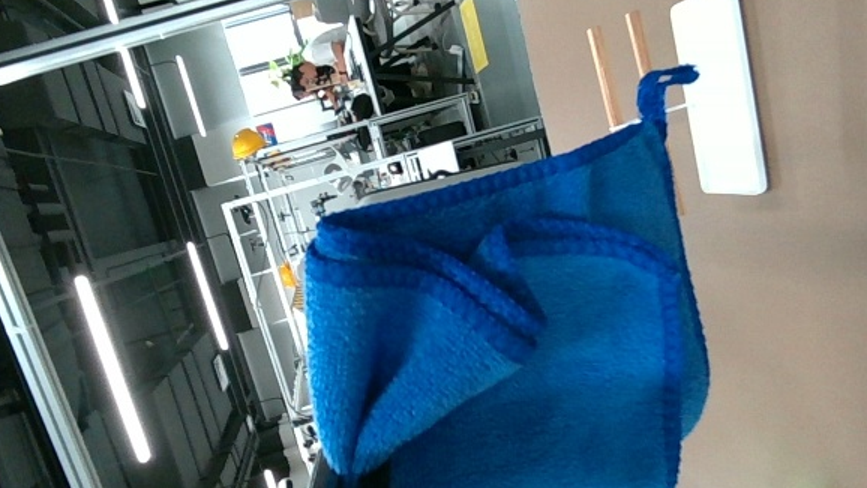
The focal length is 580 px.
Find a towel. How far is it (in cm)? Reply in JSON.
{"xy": [506, 344], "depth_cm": 13.5}
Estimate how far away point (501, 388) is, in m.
0.150
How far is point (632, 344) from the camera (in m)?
0.150
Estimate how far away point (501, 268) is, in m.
0.138
